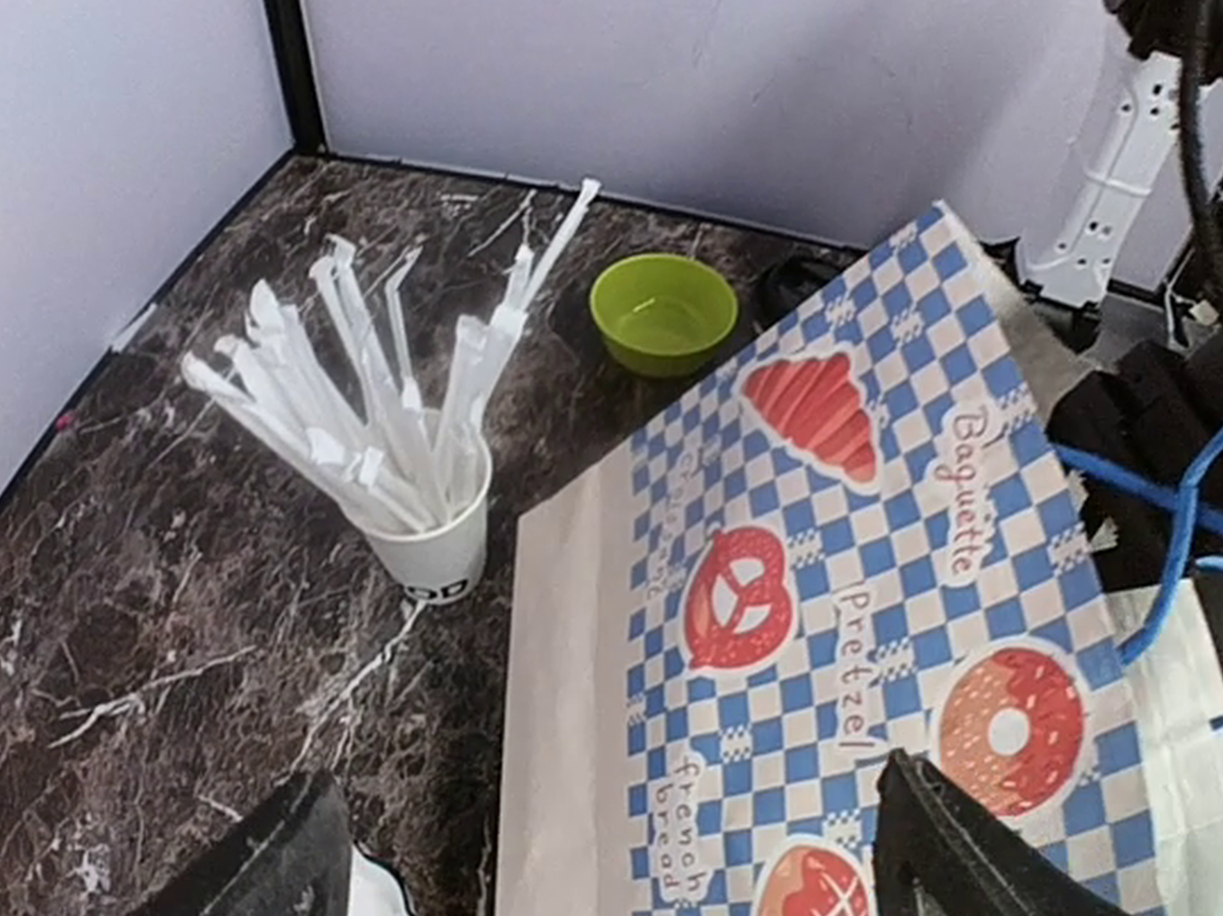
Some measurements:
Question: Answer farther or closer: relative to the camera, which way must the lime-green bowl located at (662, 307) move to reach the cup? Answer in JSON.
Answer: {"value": "closer"}

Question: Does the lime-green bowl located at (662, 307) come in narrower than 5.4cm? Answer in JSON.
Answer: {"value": false}

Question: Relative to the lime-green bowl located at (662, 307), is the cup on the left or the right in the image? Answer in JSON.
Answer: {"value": "left"}

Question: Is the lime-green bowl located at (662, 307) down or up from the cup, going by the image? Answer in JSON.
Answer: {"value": "up"}

